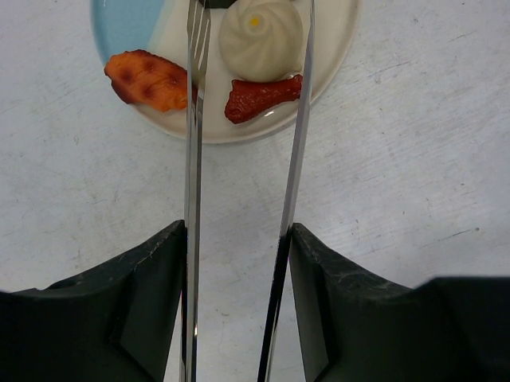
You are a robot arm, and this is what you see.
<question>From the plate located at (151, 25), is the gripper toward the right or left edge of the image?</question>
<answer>right</answer>
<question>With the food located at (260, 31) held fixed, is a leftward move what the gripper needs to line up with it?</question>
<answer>no</answer>
